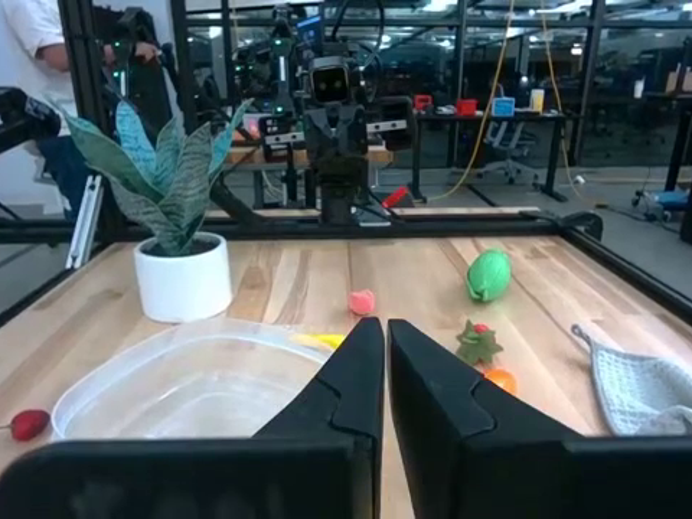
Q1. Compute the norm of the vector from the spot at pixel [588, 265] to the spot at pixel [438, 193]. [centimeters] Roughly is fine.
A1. 363 cm.

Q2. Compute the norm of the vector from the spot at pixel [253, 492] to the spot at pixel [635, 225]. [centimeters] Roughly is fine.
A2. 417 cm.

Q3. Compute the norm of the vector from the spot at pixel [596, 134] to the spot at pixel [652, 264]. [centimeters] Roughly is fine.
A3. 226 cm.

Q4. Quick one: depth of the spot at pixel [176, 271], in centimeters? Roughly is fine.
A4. 48 cm.

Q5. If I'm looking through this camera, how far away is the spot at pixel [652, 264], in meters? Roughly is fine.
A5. 2.85 m.

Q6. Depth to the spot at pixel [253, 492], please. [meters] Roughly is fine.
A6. 0.04 m.

